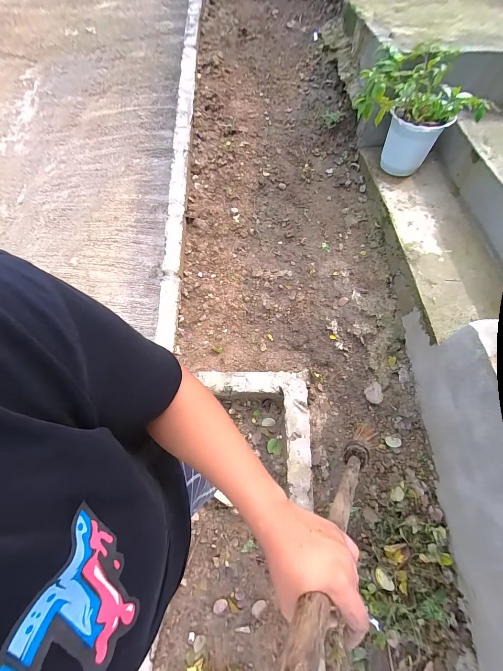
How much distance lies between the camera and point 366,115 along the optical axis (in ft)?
4.230

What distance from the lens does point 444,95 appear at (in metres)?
1.187

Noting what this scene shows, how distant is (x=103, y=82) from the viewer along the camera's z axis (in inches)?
74.09

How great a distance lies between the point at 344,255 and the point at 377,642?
60.74 inches

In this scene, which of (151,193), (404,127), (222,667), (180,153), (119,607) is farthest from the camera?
(151,193)

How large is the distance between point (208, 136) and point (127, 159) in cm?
56.5

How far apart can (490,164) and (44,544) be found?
1.805 meters

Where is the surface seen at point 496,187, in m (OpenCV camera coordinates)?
(1.124, -0.679, 1.262)

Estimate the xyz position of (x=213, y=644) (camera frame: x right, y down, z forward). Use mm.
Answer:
(-142, 1142, 1016)

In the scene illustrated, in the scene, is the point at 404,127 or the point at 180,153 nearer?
the point at 404,127

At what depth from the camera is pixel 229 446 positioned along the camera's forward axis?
32.6 cm

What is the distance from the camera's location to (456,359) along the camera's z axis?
93.0 cm

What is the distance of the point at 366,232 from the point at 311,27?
157.0cm

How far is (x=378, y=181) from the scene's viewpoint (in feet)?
4.747

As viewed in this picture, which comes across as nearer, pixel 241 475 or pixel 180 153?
pixel 241 475

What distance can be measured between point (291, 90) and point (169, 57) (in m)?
0.905

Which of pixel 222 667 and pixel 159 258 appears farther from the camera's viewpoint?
pixel 159 258

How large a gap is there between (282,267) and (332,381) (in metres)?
0.637

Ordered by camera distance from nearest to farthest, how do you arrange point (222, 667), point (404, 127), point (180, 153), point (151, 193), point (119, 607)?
point (119, 607) → point (222, 667) → point (404, 127) → point (180, 153) → point (151, 193)

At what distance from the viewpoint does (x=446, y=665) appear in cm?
89.6

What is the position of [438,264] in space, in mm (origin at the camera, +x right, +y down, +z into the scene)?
(813, -309, 1197)

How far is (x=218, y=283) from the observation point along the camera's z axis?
1.438 meters

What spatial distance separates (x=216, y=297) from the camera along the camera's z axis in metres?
1.410
